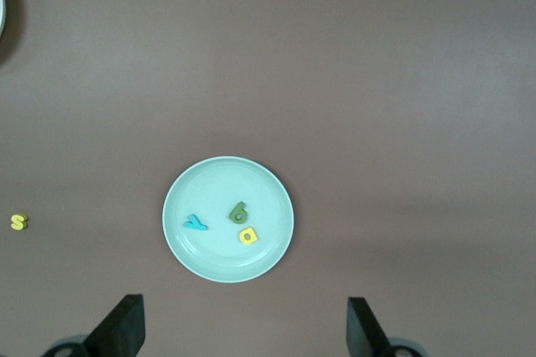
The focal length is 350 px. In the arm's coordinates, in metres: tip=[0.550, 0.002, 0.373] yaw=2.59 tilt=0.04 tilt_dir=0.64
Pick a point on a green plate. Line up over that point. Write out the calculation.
Green plate: pixel (269, 187)
Spot straight below the gripper: (265, 181)
Offset right in the picture ~ 0.007 m
Offset up in the picture ~ -0.009 m
Picture right, in the arm's axes = (cos(yaw), sin(yaw)) = (cos(2.59), sin(2.59)) = (-0.852, 0.524)
Picture up, in the arm's axes = (-sin(yaw), cos(yaw)) = (-0.524, -0.852)
Move = offset right * picture right + offset up * picture up = 0.007 * (-0.852, 0.524) + (-0.009) * (-0.524, -0.852) = (-0.001, 0.011) m
New position = tip + move = (0.550, 0.002) + (-0.001, 0.011) = (0.549, 0.013) m
Length of the move = sqrt((-0.001)**2 + 0.011**2) = 0.011 m
Lined up before moving (within 0.02 m)? 0.011 < 0.02, so yes
